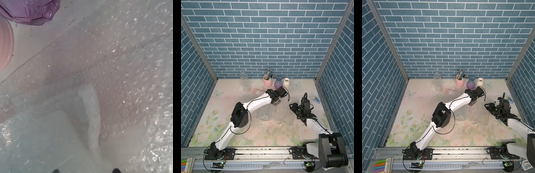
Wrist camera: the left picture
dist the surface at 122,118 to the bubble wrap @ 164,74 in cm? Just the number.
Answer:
6.0
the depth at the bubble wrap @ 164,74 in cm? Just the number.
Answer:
12.6
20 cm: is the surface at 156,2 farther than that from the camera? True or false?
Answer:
false
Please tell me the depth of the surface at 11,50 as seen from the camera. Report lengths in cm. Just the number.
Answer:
21.9
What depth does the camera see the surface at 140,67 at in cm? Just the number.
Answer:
13.3
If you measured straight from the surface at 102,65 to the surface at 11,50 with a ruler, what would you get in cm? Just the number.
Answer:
16.1
